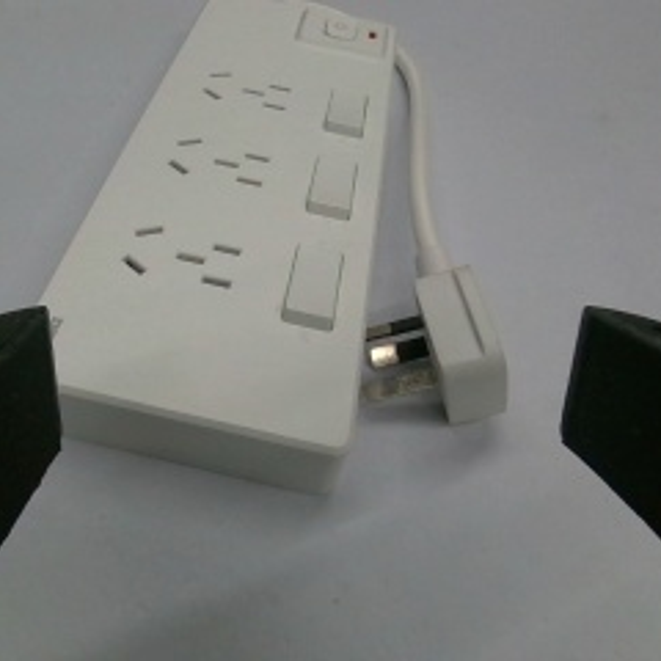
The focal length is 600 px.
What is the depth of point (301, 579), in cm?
14.4
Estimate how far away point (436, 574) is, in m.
0.15
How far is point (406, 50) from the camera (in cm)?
30.2
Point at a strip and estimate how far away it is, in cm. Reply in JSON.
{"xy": [224, 260], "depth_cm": 17.0}
